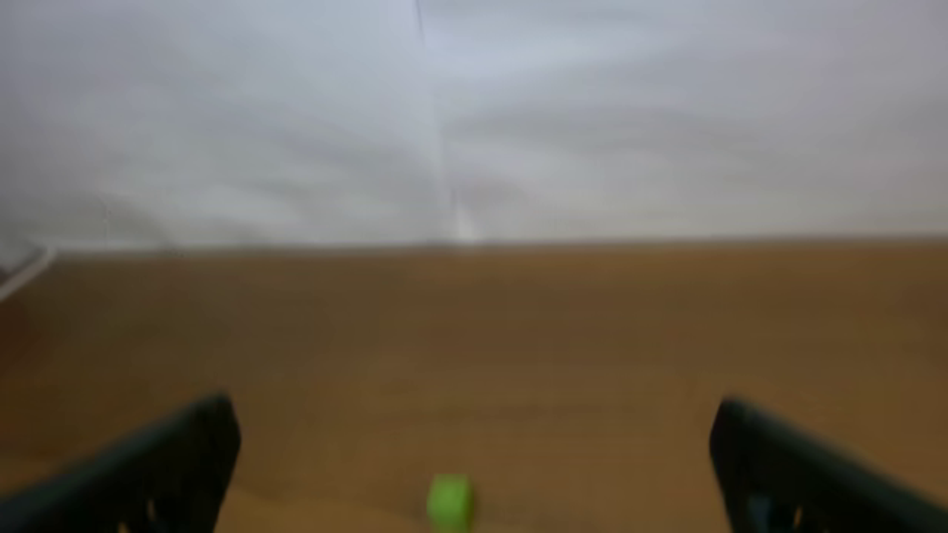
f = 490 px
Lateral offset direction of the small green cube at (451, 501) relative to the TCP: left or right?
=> left
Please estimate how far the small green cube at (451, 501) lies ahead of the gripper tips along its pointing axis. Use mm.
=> 150 mm
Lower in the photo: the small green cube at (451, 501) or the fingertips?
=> the small green cube at (451, 501)
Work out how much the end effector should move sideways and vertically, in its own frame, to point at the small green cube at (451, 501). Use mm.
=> left 18 mm, down 230 mm
